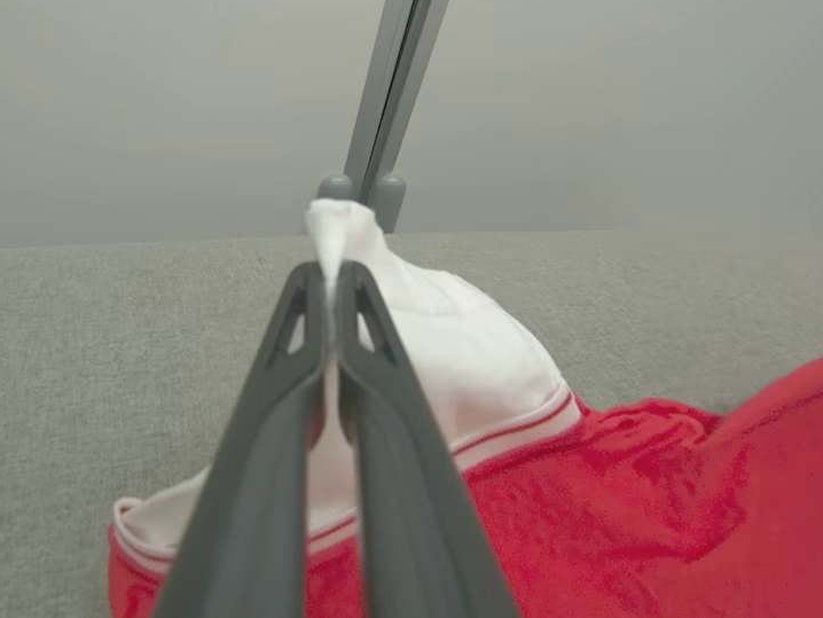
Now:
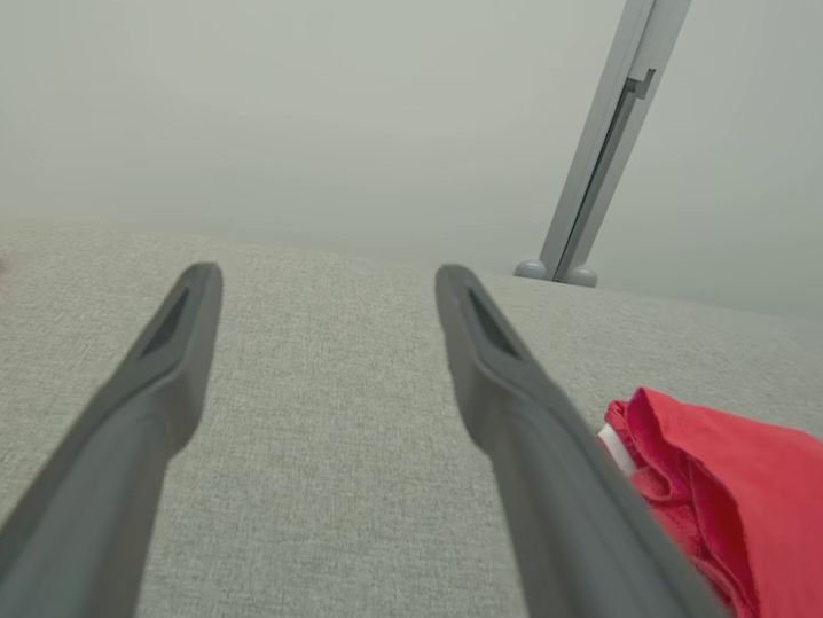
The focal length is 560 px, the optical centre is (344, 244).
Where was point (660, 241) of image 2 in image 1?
[469, 138]
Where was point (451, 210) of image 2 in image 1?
[231, 128]
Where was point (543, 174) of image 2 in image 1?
[339, 75]
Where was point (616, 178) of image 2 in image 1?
[421, 73]
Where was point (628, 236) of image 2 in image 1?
[437, 137]
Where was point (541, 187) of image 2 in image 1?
[338, 90]
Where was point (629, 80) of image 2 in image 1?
out of view
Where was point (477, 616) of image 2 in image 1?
out of view
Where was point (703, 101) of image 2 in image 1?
out of view
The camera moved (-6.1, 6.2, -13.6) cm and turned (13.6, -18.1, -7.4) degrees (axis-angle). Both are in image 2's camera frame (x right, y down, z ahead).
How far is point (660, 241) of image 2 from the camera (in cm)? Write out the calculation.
Same point in image 1: (469, 138)
Lens distortion: small
Without the rotation = (469, 138) rotated by (-13.6, 18.1, 7.4) degrees = (679, 299)
Shift in y = 299 - 241 = 58 px
Pixels from centre = 299 - 244 = 55 px
Depth = (focal length * move down - pixels from centre * move ahead) / shift = (560 * 6.2 - 55 * (-13.6)) / 58 = (3472 - (-748)) / 58 = 4220 / 58 = 72.8 cm
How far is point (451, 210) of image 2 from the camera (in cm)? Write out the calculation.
Same point in image 1: (231, 128)
Lens distortion: small
Without the rotation = (231, 128) rotated by (-13.6, 18.1, 7.4) degrees = (417, 262)
Shift in y = 262 - 210 = 52 px
Pixels from centre = 262 - 244 = 18 px
Depth = (focal length * move down - pixels from centre * move ahead) / shift = (560 * 6.2 - 18 * (-13.6)) / 52 = (3472 - (-244.8)) / 52 = 3716.8 / 52 = 71.5 cm
